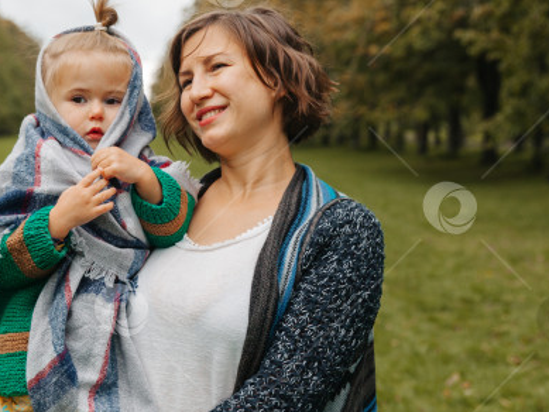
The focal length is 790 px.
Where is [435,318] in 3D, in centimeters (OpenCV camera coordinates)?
(167, 118, 848)

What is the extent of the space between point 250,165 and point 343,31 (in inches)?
776

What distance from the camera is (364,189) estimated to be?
1904cm

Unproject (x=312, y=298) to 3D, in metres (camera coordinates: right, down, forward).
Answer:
(0.07, 0.17, 1.50)

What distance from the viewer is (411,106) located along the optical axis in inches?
997

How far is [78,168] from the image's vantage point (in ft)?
5.56

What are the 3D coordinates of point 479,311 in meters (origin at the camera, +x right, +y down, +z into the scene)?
(2.20, 1.14, 8.83)

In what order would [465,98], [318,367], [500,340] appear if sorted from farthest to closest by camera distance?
[465,98]
[500,340]
[318,367]

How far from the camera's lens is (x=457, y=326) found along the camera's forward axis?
26.9 feet

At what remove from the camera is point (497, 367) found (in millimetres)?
6989

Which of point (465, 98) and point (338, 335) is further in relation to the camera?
point (465, 98)

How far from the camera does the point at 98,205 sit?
1.54 metres

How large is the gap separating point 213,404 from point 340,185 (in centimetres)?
1528

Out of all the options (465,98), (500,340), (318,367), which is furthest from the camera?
(465,98)

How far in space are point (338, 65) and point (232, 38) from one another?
73.2 ft

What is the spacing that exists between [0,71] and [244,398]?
68.3 m

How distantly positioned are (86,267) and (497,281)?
9160mm

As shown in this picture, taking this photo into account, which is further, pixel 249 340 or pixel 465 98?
pixel 465 98

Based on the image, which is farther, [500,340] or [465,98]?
[465,98]

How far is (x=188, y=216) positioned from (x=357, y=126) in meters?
30.8

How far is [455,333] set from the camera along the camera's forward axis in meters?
7.95

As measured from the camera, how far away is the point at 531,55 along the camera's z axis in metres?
14.5

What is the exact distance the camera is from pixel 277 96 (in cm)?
172
